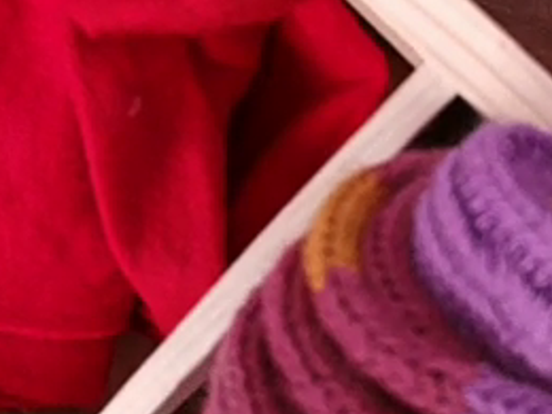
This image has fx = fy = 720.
Is pixel (x=115, y=294) at less than 6 centimetres from the camera? Format: JSON

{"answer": false}

So how far away from us is pixel (x=468, y=230) in this picture? Answer in cm. Format: JSON

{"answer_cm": 5.4}

Need depth of pixel (x=308, y=79) from the camera. Answer in cm. Format: JSON

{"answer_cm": 9.1}

What depth would a depth sensor at the camera report for pixel (x=393, y=209)? Answer in cm. Format: JSON

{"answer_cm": 5.9}

